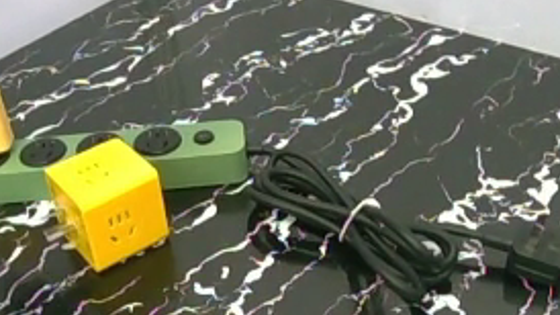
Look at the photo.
In the real world, how wide is the yellow cube adapter seen at (x=105, y=191) (centimetres)? Round it.
7 cm
Tell me the distance between the yellow cube adapter seen at (x=105, y=191) and the green power strip seen at (x=197, y=154). (in centimetres) Round it.
10 cm
